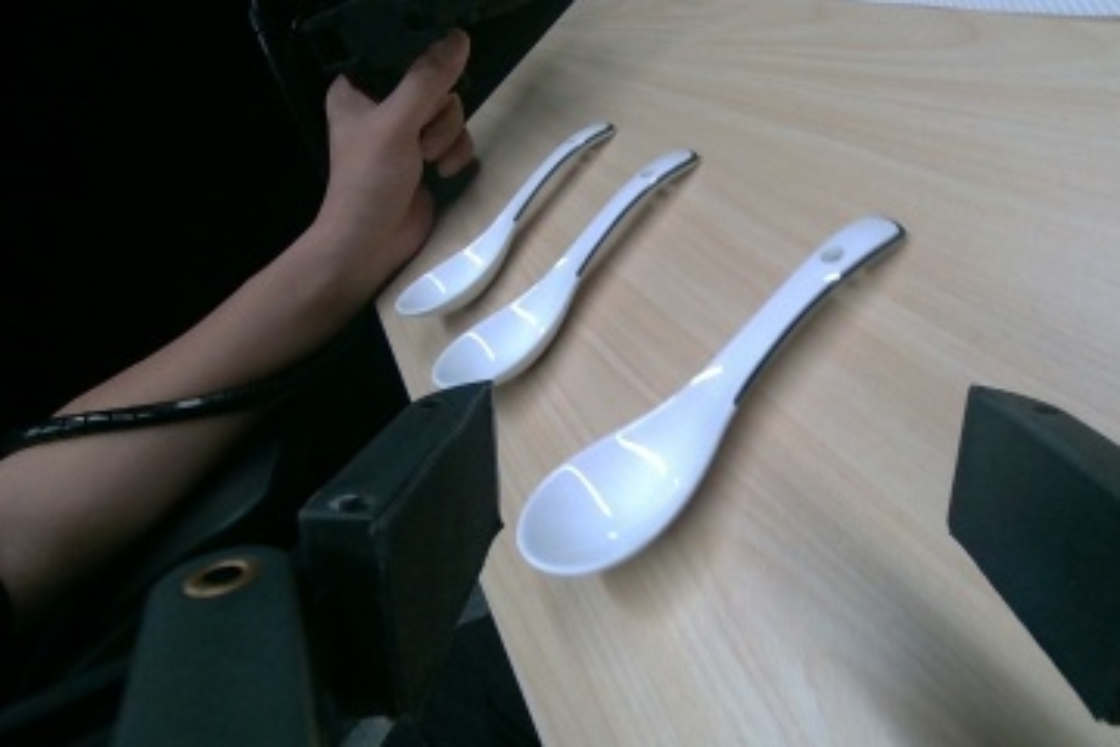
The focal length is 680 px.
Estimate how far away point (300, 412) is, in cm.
39.2
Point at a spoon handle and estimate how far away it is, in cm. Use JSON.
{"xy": [866, 238], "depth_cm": 18.8}
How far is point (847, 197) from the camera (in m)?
0.209
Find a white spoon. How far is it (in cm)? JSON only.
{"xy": [608, 502], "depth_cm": 18.3}
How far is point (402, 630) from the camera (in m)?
0.068
